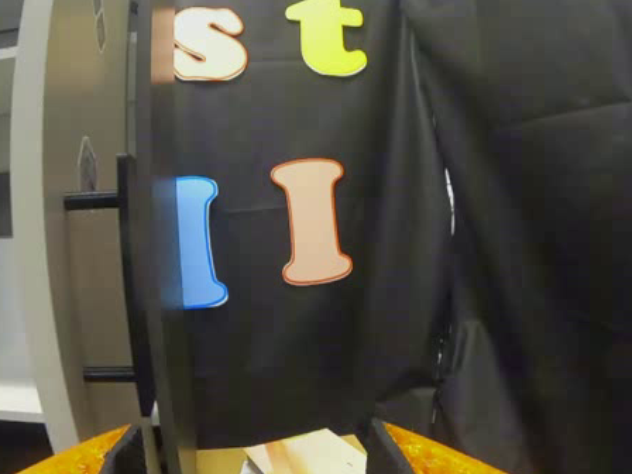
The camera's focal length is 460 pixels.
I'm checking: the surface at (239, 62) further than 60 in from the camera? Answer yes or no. no
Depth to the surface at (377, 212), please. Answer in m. about 1.025 m
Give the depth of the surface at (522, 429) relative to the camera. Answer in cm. about 79.4 cm
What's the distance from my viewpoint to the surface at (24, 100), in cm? about 14.6 cm
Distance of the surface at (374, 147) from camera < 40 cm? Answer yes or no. no
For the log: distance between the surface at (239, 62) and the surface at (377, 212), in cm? about 49.6 cm
